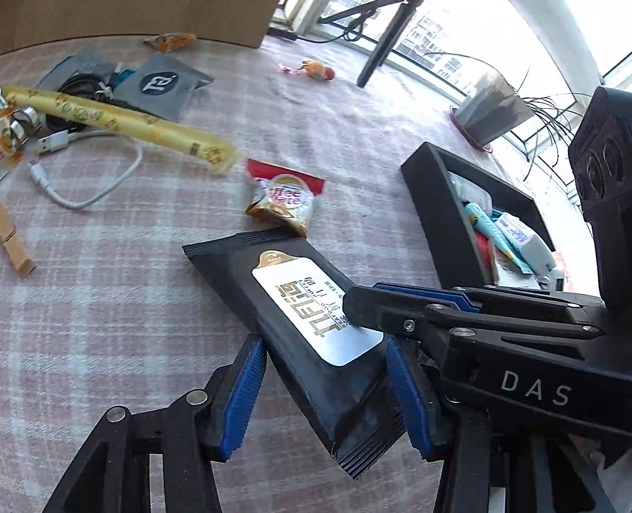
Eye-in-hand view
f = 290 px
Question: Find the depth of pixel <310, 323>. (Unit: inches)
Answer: 4.9in.

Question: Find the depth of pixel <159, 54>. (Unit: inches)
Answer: 8.0in.

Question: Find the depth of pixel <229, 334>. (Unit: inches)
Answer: 6.2in.

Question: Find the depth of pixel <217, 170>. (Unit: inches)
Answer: 7.9in.

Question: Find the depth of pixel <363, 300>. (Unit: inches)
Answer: 5.0in.

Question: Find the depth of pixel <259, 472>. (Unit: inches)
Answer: 5.0in.

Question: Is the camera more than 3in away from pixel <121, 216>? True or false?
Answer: true

